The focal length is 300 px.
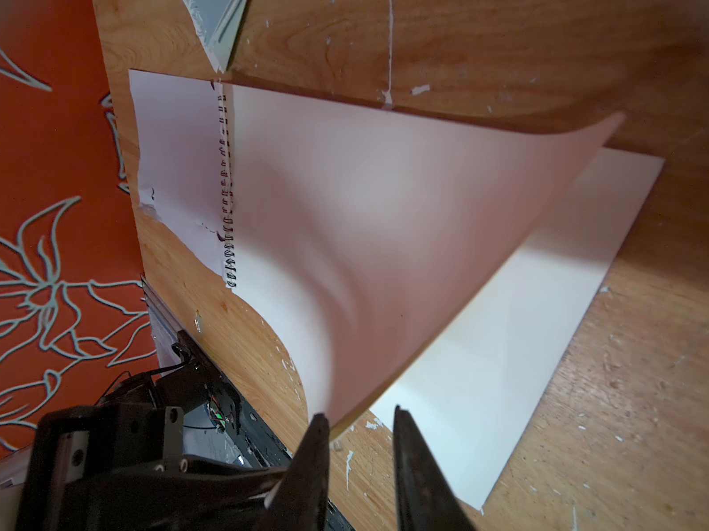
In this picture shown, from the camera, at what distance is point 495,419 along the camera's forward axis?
161mm

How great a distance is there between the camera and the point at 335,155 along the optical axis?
0.191 meters

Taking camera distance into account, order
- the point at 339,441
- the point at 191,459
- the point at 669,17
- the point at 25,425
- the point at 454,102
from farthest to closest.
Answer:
the point at 25,425
the point at 339,441
the point at 191,459
the point at 454,102
the point at 669,17

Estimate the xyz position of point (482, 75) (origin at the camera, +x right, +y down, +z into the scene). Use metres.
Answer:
(0.056, -0.077, 0.126)

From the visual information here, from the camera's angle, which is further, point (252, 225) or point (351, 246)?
point (252, 225)

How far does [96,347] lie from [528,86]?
84.1cm

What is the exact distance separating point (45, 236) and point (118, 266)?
11.8 centimetres

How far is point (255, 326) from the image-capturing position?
0.334 m

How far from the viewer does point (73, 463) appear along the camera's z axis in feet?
0.444

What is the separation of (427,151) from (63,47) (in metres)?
0.651

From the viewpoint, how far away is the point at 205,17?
0.826 ft

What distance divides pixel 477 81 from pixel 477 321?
0.106m

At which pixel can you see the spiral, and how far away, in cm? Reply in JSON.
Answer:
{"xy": [228, 183], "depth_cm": 29.2}

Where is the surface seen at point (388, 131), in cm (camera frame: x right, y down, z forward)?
(1.9, -6.9, 16.1)

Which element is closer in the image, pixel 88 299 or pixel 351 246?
pixel 351 246

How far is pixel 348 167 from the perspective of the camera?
185 mm

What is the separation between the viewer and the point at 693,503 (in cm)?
11.3

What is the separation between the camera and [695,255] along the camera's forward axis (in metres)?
0.097
